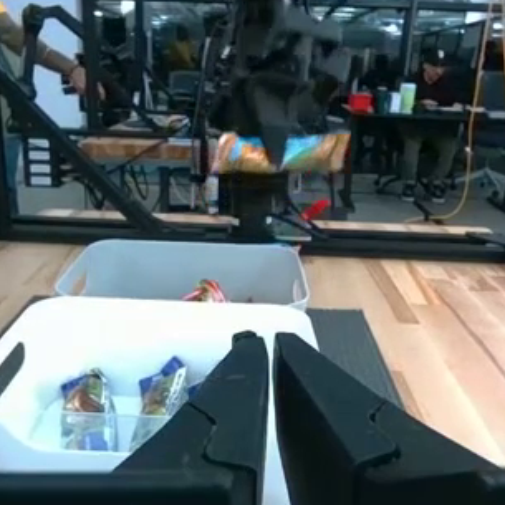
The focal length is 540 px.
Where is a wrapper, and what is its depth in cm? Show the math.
Pixel: (90, 424)
Endpoints: (63, 409), (113, 409)
Size in the image = 113 - 63 = 50 px
Physical size ~ 3.4 cm
Depth = focal length * physical size / size in the image = 540 * 3.4 / 50 = 36.7 cm
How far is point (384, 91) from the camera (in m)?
3.88
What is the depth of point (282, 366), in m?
0.09
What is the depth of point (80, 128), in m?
1.82
